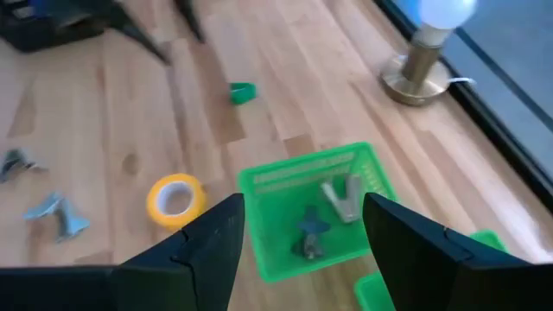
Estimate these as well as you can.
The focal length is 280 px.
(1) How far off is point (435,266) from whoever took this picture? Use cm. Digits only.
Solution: 6.5
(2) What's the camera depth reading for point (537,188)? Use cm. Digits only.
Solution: 35.3
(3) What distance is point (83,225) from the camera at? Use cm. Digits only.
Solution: 31.5
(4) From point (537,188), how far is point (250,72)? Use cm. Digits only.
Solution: 42.3
